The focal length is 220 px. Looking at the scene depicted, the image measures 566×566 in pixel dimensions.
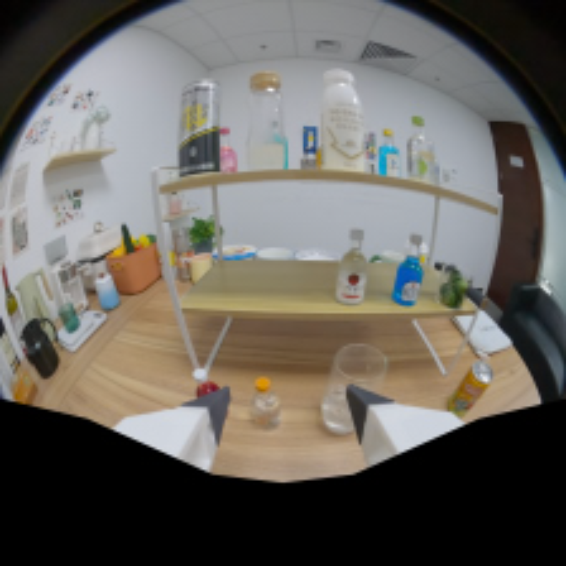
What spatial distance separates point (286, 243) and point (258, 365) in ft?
5.859

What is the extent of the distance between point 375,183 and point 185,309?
0.947 ft

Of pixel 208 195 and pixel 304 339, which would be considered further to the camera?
pixel 208 195

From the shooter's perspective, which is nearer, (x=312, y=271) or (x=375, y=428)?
(x=375, y=428)

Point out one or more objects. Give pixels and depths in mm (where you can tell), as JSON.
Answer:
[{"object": "red label", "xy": [352, 271], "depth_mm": 263}, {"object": "orange cap", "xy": [264, 385], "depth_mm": 243}, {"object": "wooden table", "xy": [152, 367], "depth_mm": 372}, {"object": "white shelf leg", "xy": [175, 304], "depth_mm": 285}, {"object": "dark jug", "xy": [39, 347]}, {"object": "two-level shelf", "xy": [317, 289], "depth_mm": 331}]

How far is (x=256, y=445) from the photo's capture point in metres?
0.246

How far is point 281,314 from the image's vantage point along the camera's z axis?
0.914ft

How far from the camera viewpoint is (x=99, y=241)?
0.589m

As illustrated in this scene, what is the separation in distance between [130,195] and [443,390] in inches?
59.18

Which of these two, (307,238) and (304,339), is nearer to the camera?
(304,339)

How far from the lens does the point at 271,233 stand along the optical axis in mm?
2063

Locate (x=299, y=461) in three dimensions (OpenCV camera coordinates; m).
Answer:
(0.022, 0.235, 0.223)

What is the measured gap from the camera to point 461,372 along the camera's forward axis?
315 mm

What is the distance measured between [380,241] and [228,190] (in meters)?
1.539

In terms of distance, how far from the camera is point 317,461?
0.723 feet

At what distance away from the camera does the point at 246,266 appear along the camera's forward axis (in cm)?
42.8

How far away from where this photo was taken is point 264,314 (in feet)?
0.920

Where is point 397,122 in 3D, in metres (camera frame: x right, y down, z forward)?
(1.110, -1.570, 1.454)
